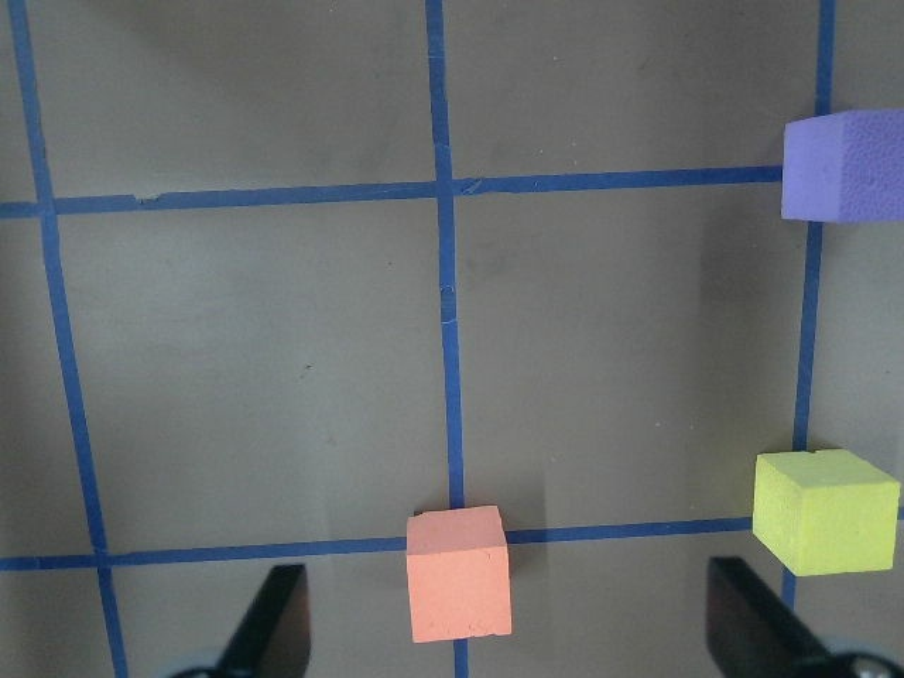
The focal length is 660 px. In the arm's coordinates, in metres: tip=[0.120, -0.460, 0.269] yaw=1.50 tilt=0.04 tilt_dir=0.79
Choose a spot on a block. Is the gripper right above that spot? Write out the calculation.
Block: at (824, 504)
Where the gripper would land: (461, 370)
Offset right in the picture ≈ 0.215 m
Offset up in the picture ≈ -0.079 m
Picture right, in the arm's axes = (cos(yaw), sin(yaw)) = (cos(1.50), sin(1.50)) = (0.071, 0.997)
Picture up, in the arm's axes = (-sin(yaw), cos(yaw)) = (-0.997, 0.071)
Move = offset right × picture right + offset up × picture up = 0.215 × (0.071, 0.997) + (-0.079) × (-0.997, 0.071) = (0.094, 0.209) m
New position = tip + move = (0.120, -0.460) + (0.094, 0.209) = (0.214, -0.251) m
Length of the move = √(0.094² + 0.209²) = 0.229 m
Lined up (within 0.02 m)? 0.229 ≥ 0.02, so no
